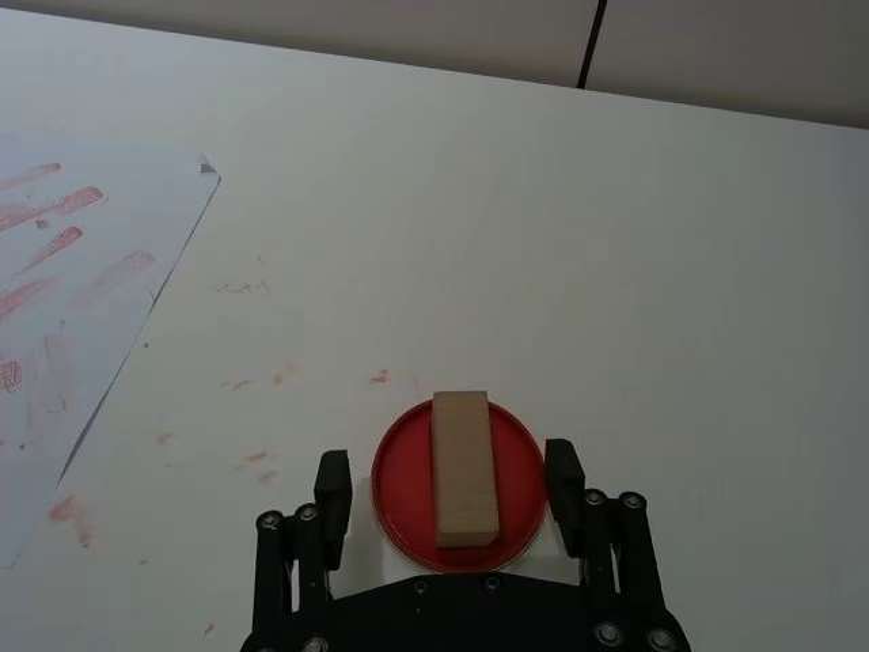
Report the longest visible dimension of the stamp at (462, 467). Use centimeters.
5.1

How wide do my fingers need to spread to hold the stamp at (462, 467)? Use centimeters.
2.0

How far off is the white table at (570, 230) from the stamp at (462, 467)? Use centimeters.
15.0

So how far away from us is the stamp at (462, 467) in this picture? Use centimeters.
17.5

